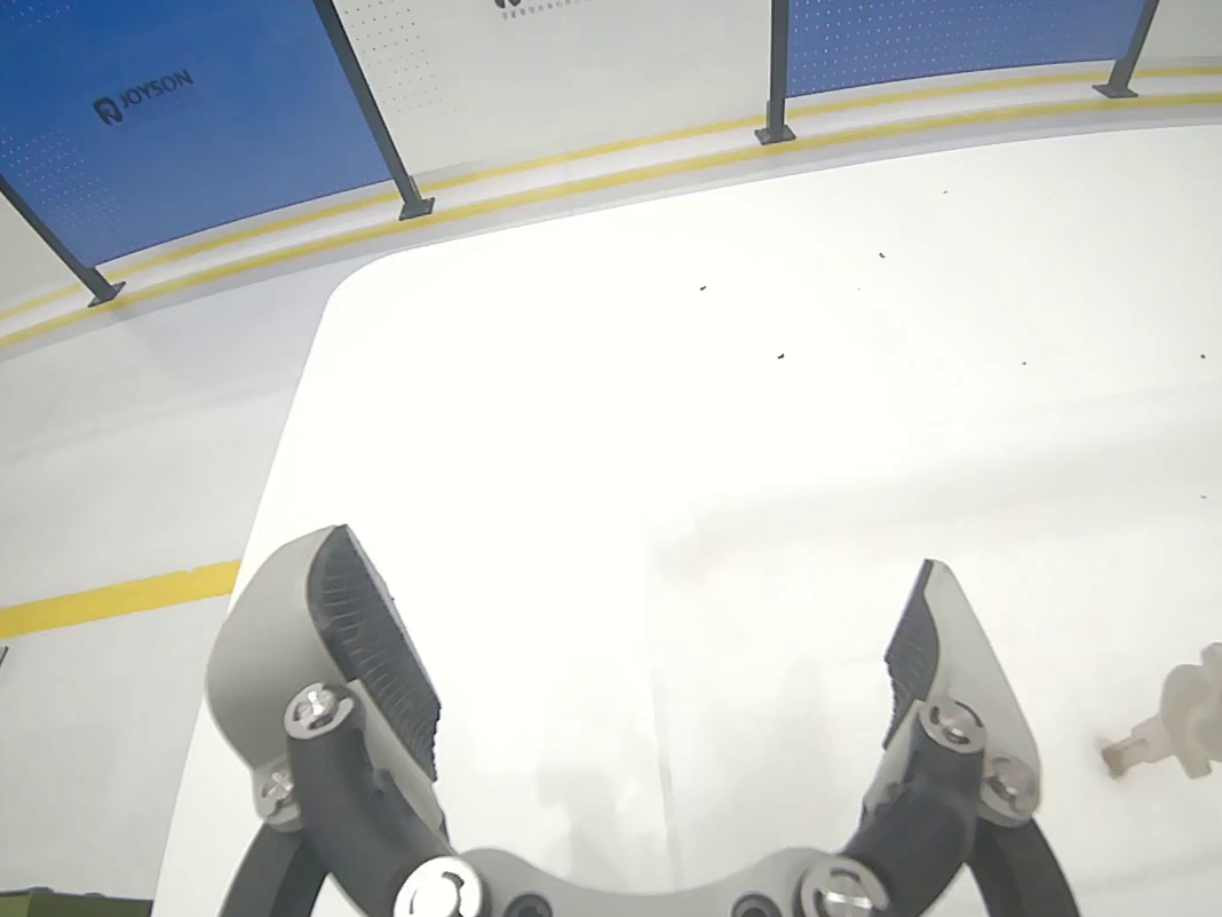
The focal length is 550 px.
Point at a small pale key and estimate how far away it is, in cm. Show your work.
Position in the image: (1189, 721)
Edge pixels: (1160, 697), (1209, 774)
Apparent span = √((1209 - 1160)² + (774 - 697)²) = 91 px
Physical span ≈ 2.2 cm
Depth = focal length × physical span / apparent span = 550 × 2.2 / 91 = 13.3 cm
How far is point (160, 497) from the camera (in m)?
1.451
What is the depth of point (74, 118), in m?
1.728
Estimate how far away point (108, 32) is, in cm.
153.5
